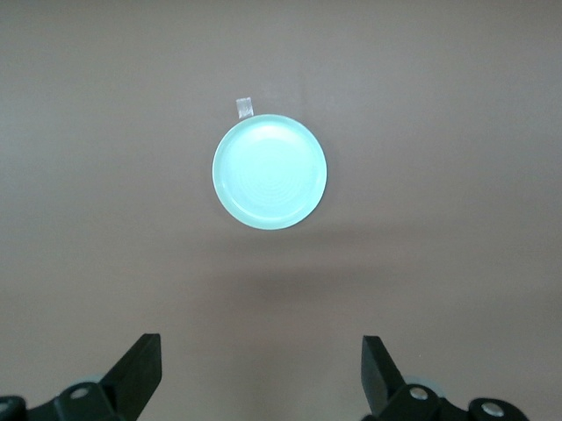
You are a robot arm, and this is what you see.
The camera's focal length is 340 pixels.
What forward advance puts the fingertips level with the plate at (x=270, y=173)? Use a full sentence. The remaining forward travel before the fingers are even with the plate at (x=270, y=173) is 16.1 in.
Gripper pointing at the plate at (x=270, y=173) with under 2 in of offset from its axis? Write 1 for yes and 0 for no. 0
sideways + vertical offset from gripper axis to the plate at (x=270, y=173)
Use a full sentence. To center the plate at (x=270, y=173) on the tool axis, the gripper moves 0.5 in left and 3.7 in up.
